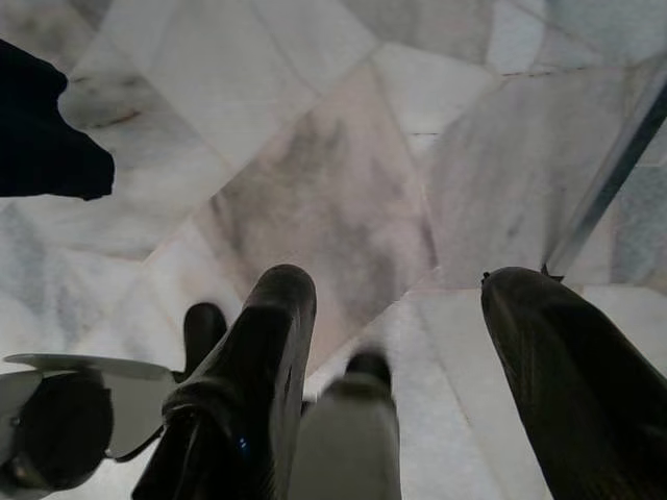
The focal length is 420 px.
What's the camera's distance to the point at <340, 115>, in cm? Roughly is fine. 65cm
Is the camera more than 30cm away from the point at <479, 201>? yes
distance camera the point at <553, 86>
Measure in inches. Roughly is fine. 24in
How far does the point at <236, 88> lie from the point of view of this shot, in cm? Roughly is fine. 67cm
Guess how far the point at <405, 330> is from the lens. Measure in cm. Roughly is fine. 63cm
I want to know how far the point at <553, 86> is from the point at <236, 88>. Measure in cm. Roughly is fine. 48cm
